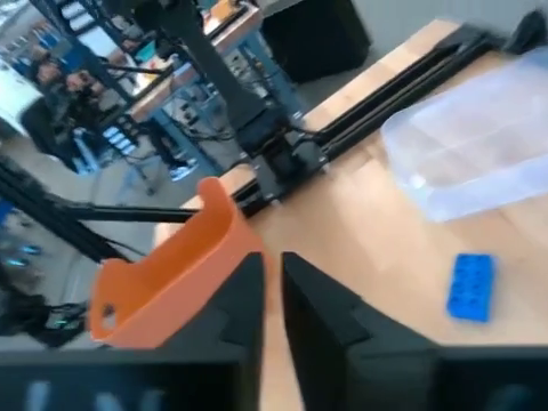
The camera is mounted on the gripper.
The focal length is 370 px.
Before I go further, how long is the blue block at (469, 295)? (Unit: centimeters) 6.5
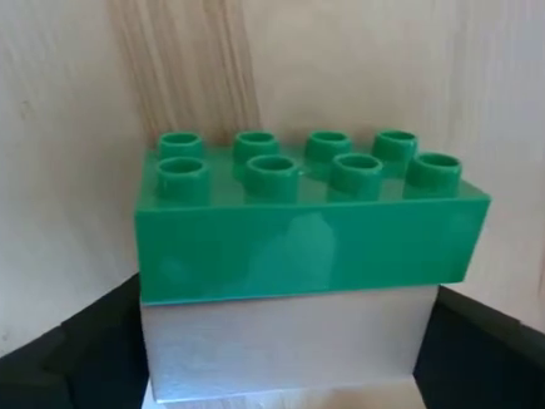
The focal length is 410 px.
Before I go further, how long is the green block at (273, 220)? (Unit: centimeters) 6.3
